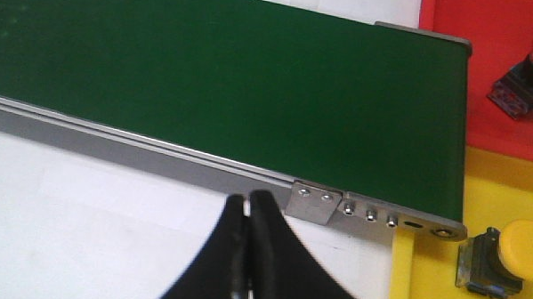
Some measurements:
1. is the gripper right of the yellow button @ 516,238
no
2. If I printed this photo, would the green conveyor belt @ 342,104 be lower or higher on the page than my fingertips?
In the photo, the green conveyor belt @ 342,104 appears higher than the fingertips.
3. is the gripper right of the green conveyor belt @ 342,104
no
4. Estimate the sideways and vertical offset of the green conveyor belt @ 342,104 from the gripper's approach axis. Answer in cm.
Shift 7 cm right and 4 cm down.
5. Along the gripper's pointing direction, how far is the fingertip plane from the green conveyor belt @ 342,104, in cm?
The green conveyor belt @ 342,104: 21 cm.
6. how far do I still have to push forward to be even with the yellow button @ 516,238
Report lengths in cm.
The yellow button @ 516,238 is 13 cm ahead.
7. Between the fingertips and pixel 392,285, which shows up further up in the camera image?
The fingertips are further up in the camera image.
